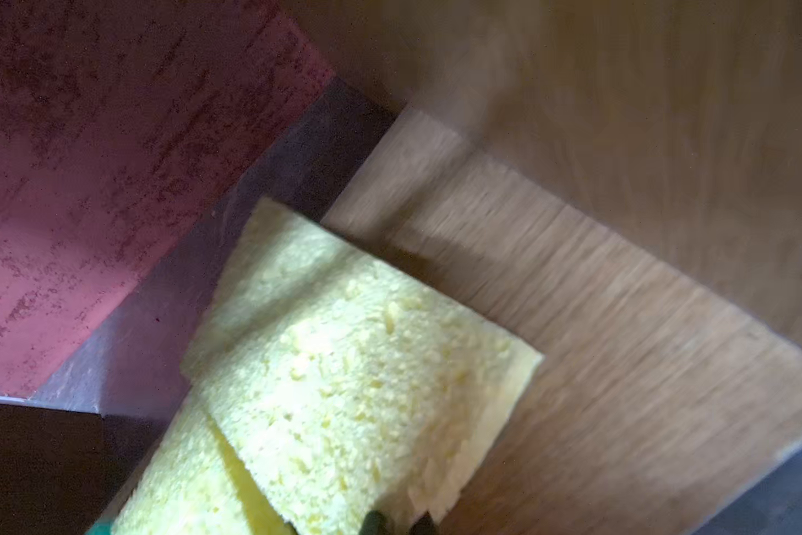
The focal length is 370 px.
From the viewpoint of this photo, the yellow sponge at pixel (360, 385) is eleven centimetres away.
The yellow sponge at pixel (360, 385) measures eight centimetres across.
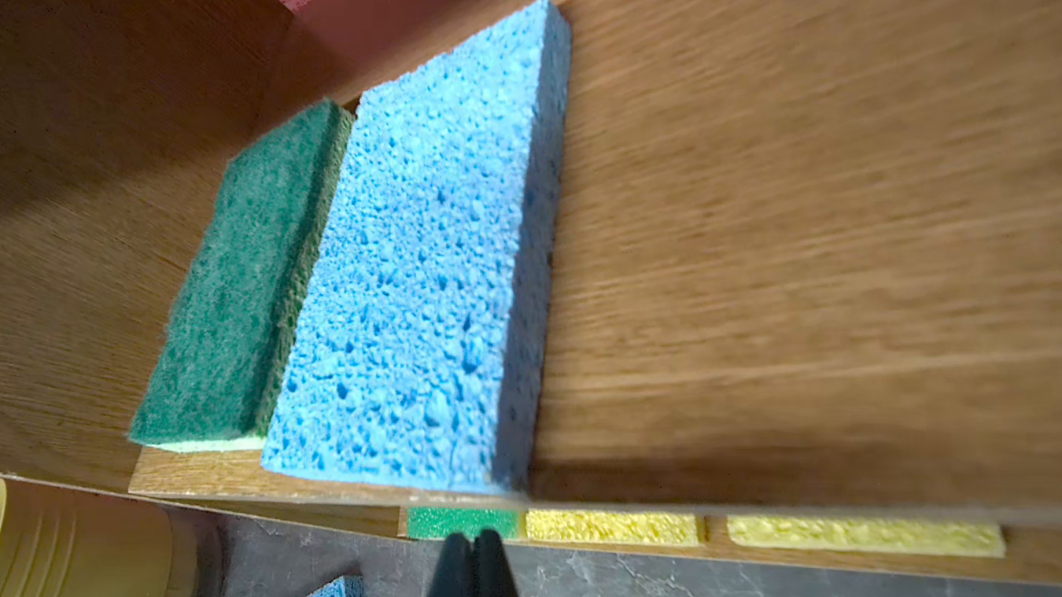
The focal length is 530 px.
From the viewpoint of this photo, the blue sponge at pixel (412, 375) is twelve centimetres away.
